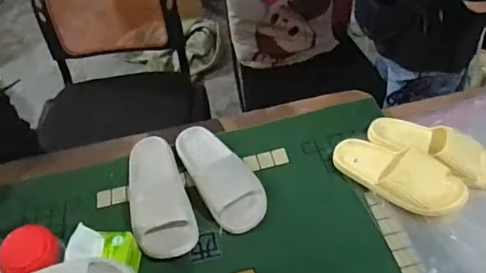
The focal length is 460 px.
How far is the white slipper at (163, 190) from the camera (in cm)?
88.7
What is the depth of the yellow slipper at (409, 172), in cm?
84.3
